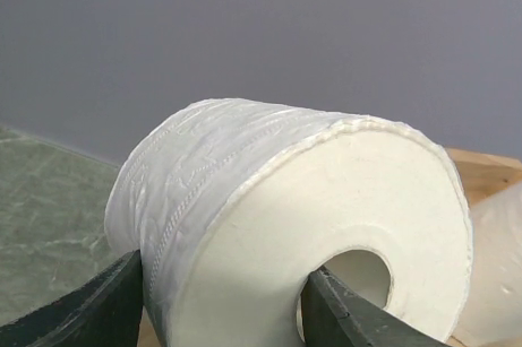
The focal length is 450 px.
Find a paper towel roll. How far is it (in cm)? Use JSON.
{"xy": [242, 193], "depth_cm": 11.5}
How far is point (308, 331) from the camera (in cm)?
12.9
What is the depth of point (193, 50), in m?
0.574
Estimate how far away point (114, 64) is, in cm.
59.4
